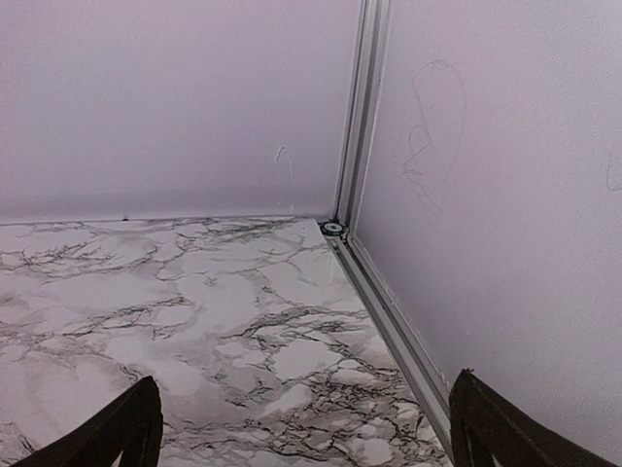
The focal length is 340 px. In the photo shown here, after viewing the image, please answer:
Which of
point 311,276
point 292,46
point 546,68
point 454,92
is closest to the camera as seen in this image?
point 546,68

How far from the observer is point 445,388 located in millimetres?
243

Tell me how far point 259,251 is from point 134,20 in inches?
13.80

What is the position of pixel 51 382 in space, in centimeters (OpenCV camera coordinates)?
(-19.8, 12.0, 19.4)

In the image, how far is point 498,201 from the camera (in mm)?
241

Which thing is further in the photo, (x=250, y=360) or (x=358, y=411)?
(x=250, y=360)

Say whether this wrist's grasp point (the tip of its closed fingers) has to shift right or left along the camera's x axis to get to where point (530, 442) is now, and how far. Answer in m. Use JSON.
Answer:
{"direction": "right", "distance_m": 0.050}

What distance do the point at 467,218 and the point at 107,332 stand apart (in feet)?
1.114

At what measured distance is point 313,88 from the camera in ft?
1.464

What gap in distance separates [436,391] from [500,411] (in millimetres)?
204

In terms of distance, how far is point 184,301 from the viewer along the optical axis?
1.007 ft

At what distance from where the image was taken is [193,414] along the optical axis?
7.96 inches

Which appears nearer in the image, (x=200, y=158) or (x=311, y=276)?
(x=311, y=276)

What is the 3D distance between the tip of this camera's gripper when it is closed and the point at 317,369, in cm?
17.1

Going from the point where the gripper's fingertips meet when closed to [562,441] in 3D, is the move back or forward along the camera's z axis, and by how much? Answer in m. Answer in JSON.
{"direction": "back", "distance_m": 0.045}

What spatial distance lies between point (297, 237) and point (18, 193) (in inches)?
17.85

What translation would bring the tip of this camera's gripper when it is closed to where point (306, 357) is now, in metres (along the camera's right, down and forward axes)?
(0.002, 0.053, 0.171)

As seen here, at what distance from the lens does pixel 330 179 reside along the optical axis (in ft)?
1.702

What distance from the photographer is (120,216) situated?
46.3 cm

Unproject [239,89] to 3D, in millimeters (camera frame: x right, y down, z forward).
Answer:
(-87, -192, 426)

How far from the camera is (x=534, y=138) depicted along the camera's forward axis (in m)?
0.199

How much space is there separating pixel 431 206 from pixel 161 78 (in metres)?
0.375

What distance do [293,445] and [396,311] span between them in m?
0.196

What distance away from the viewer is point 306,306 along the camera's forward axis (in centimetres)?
32.0

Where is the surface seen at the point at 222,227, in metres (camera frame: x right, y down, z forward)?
(-0.109, -0.005, 0.446)

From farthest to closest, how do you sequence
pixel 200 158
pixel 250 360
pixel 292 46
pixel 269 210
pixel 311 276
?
pixel 269 210, pixel 200 158, pixel 292 46, pixel 311 276, pixel 250 360

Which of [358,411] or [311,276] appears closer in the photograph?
[358,411]
